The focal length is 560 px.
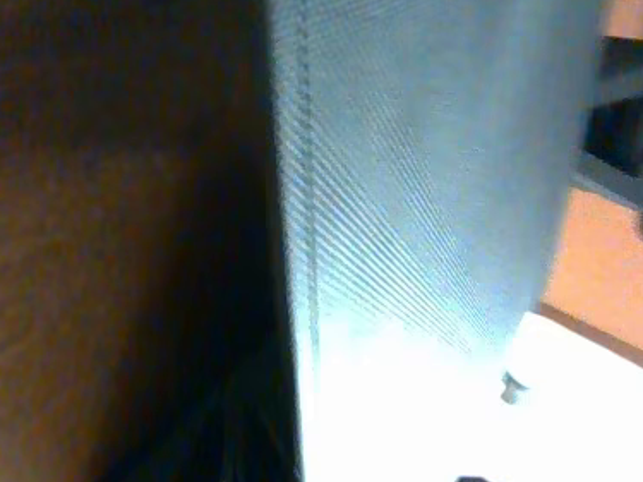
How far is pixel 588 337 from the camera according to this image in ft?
3.445

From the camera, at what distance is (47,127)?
0.088 metres

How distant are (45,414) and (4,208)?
0.058m

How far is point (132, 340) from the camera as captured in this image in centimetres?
14.1

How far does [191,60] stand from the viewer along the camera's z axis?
0.114m

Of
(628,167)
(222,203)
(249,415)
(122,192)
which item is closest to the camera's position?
(249,415)

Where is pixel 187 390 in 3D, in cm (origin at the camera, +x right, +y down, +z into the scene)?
(-4.6, 5.1, 18.7)

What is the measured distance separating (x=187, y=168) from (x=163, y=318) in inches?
1.79

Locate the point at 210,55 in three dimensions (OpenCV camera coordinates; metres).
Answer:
(-0.024, -0.040, 0.119)

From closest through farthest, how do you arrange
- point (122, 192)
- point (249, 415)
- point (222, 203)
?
point (249, 415) → point (122, 192) → point (222, 203)

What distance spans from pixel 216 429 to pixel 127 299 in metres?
0.061

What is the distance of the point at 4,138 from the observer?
0.082 metres

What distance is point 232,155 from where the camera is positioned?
0.145 metres

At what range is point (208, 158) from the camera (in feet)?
0.446

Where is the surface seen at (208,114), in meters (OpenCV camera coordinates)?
(-0.027, -0.030, 0.127)

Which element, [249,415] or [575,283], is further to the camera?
[575,283]

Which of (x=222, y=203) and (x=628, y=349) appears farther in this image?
(x=628, y=349)

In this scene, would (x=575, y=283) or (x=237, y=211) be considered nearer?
(x=237, y=211)

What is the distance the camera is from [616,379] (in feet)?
3.511

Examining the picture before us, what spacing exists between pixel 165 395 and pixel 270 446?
0.356 ft

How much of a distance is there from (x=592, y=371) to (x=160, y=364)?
3.578 feet

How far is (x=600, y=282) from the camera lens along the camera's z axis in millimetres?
994
